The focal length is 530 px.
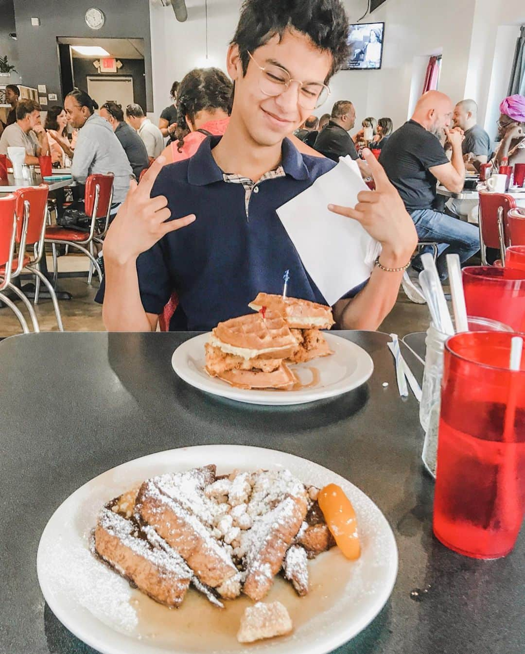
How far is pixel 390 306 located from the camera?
1.52m

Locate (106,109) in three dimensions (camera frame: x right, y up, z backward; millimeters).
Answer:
(-1841, 2568, -6289)

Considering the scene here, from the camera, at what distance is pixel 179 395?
992 millimetres

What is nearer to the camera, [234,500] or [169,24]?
[234,500]

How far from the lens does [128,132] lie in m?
6.04

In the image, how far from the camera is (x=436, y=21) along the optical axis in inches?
379

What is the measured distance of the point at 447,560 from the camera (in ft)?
1.95

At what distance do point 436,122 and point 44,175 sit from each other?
143 inches

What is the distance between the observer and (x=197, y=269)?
64.9 inches

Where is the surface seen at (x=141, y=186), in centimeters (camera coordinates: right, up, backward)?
(-30, 35, -132)

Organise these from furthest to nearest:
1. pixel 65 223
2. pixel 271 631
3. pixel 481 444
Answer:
pixel 65 223, pixel 481 444, pixel 271 631

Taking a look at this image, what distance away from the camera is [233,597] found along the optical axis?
510mm

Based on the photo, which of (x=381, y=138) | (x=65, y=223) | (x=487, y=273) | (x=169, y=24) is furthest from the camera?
(x=169, y=24)

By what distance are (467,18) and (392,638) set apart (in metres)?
9.91

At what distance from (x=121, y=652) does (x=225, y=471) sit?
30 centimetres

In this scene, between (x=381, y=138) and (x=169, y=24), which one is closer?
(x=381, y=138)

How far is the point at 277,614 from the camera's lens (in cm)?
47

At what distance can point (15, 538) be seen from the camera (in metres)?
0.62

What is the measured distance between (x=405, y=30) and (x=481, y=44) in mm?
3378

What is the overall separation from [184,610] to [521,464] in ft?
1.22

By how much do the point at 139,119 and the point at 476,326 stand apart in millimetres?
8254

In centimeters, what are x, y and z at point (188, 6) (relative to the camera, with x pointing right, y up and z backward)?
(-159, 690, -1147)

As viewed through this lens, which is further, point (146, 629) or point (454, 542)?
point (454, 542)
